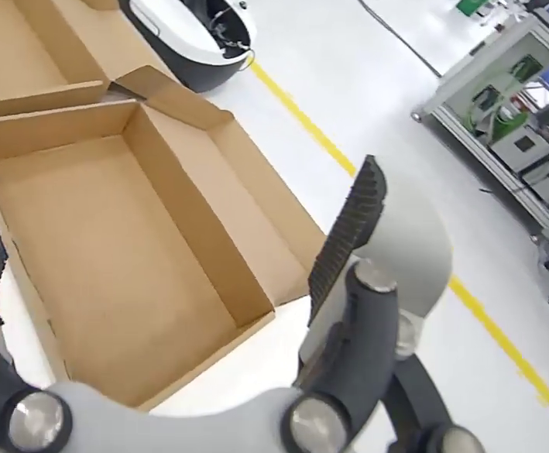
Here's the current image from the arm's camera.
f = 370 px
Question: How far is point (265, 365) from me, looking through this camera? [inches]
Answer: 18.4 in, roughly.

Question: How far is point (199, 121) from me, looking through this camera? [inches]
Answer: 23.8 in, roughly.

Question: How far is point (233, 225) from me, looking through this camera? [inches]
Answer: 20.8 in, roughly.

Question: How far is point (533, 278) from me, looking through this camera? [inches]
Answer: 106.0 in, roughly.

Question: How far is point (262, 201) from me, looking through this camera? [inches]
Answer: 25.2 in, roughly.

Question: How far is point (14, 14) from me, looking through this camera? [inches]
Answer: 19.0 in, roughly.

